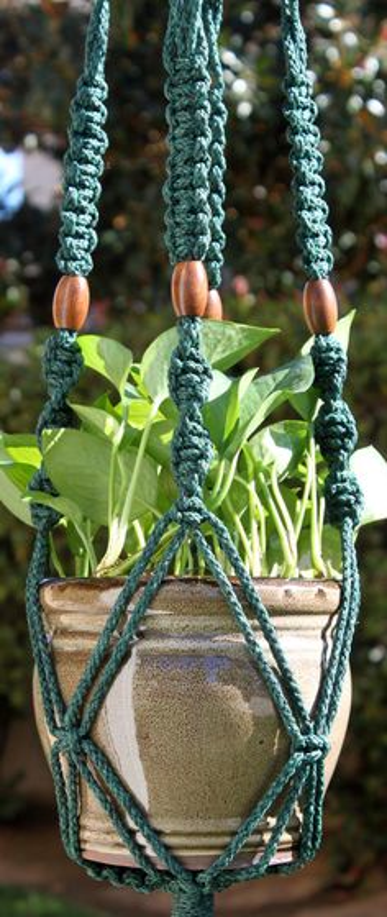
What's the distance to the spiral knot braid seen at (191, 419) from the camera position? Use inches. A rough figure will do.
It's 41 inches away.

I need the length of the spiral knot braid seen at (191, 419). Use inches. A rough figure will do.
It measures roughly 4 inches.

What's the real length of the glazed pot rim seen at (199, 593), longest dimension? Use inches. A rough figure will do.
Roughly 6 inches at its longest.

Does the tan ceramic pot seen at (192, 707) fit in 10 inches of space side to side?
yes

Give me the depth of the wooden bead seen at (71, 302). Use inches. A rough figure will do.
44 inches from the camera.

